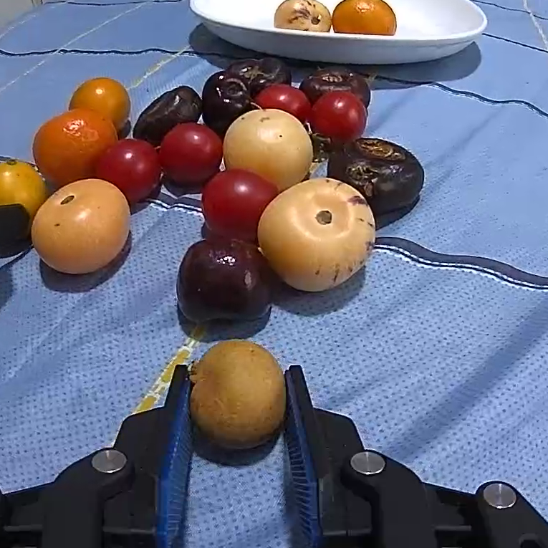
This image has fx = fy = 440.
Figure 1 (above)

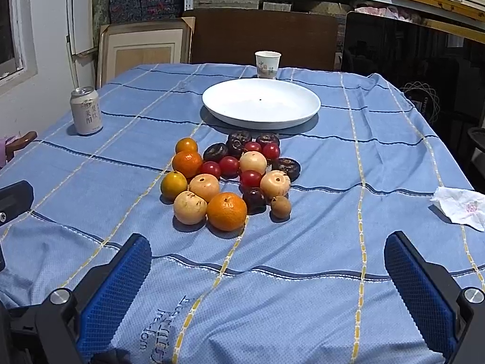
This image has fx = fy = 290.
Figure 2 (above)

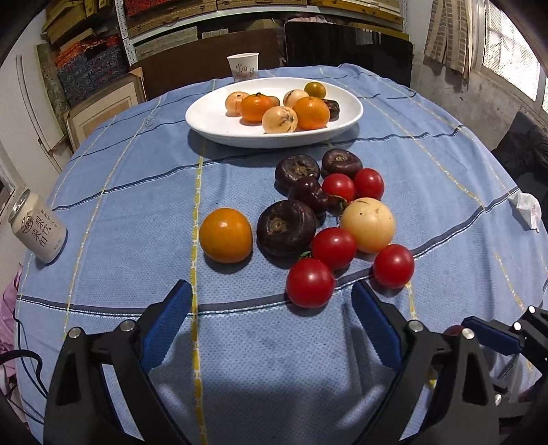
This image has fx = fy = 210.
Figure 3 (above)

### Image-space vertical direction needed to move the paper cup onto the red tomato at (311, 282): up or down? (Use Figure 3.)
down

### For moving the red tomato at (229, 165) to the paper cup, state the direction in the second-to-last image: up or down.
up

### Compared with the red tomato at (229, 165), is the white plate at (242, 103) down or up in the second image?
up

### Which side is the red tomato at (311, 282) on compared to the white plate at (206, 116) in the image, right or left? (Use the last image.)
right

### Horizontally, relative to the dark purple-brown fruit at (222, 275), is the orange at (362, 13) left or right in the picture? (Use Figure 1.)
right

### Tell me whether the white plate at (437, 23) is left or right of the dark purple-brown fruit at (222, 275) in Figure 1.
right

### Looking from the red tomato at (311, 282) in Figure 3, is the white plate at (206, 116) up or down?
up

